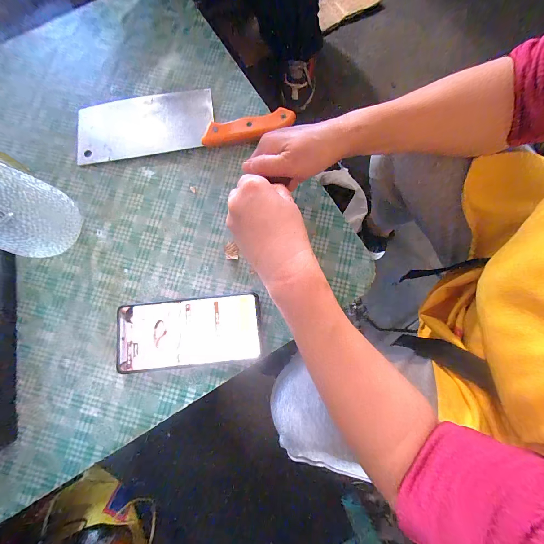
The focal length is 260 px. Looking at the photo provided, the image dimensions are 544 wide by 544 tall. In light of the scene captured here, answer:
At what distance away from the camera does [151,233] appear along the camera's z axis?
13.37 inches

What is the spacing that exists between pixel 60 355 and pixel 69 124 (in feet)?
1.022

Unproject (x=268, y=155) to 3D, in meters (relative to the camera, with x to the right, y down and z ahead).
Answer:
(-0.003, -0.116, 0.265)

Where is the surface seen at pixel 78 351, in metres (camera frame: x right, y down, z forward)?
(-0.228, 0.093, 0.312)

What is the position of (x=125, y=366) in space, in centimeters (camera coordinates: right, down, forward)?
(-16.5, 10.6, 29.6)

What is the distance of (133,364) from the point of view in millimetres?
297

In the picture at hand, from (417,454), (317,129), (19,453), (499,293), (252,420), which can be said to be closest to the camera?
(417,454)

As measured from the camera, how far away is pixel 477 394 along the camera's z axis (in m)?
0.309

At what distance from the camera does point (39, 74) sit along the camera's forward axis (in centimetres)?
37.6

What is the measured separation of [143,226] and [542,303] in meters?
0.392

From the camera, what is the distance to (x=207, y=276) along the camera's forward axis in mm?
323

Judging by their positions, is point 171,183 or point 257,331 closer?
point 257,331

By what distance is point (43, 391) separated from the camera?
30.3 centimetres

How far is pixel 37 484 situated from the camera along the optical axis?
285mm

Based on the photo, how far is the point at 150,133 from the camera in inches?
14.29

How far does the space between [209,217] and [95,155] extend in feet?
0.592

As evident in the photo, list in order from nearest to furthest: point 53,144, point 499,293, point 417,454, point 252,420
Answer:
1. point 417,454
2. point 499,293
3. point 53,144
4. point 252,420

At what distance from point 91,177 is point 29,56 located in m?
0.215

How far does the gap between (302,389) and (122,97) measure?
0.459 m

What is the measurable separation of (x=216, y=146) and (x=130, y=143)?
11.9 centimetres

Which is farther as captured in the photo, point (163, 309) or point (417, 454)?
point (163, 309)

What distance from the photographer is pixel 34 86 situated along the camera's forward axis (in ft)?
1.211

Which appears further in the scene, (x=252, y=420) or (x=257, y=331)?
(x=252, y=420)
